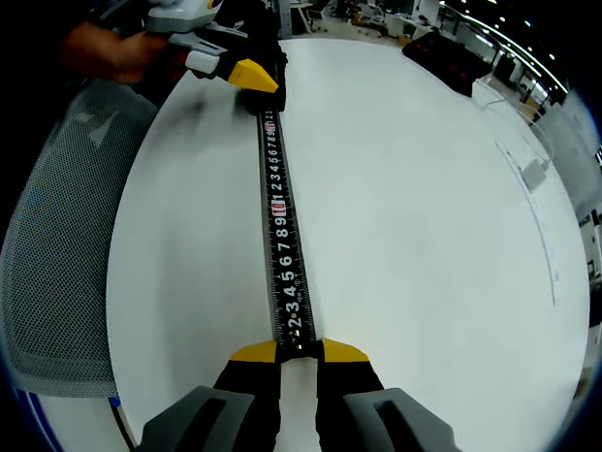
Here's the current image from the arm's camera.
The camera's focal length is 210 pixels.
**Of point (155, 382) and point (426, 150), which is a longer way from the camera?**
point (426, 150)

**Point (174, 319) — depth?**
approx. 12.7 centimetres

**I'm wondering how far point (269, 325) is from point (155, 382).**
approx. 12.4 centimetres

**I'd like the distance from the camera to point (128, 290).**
approx. 13.6 centimetres

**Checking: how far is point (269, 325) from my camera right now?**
approx. 12.7 centimetres

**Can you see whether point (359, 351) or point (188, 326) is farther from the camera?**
point (188, 326)

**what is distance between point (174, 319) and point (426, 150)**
approx. 29.2 centimetres

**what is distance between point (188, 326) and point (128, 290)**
approx. 7.9 centimetres

